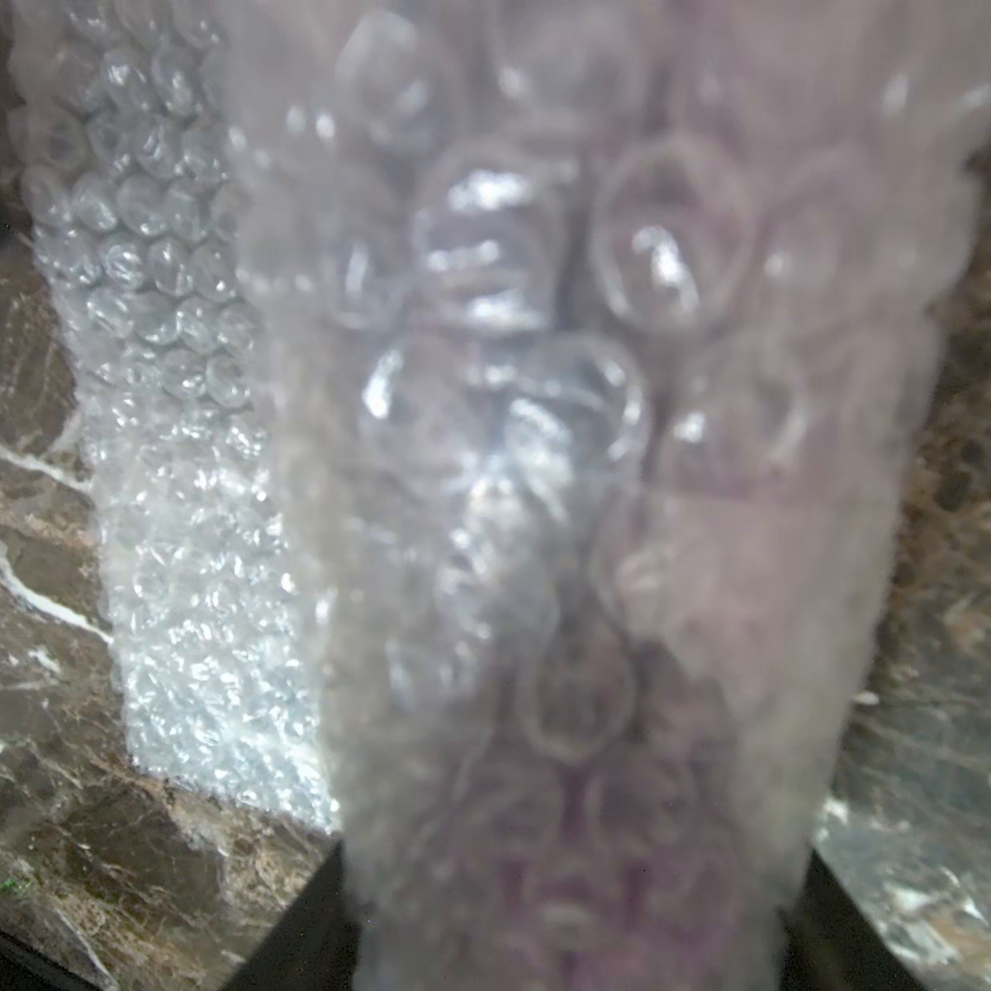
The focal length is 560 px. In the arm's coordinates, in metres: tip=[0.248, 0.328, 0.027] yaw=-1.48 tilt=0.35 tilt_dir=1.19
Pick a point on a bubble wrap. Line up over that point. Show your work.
Bubble wrap: at (118, 132)
Spot straight below the gripper: (601, 733)
Error right in the image ≈ -0.097 m
Error up in the image ≈ 0.105 m
Image right, in the arm's axes = (cos(yaw), sin(yaw)) = (cos(-1.48), sin(-1.48)) = (0.091, -0.996)
Image up, in the arm's axes = (-sin(yaw), cos(yaw)) = (0.996, 0.091)
Move = error right × image right + error up × image up = -0.097 × (0.091, -0.996) + 0.105 × (0.996, 0.091) = (0.096, 0.106) m
Target = tip + move = (0.248, 0.328) + (0.096, 0.106) = (0.344, 0.434) m
Length of the move = √(0.096² + 0.106²) = 0.143 m
Lined up before the move (within 0.02 m)? 0.143 ≥ 0.02, so no
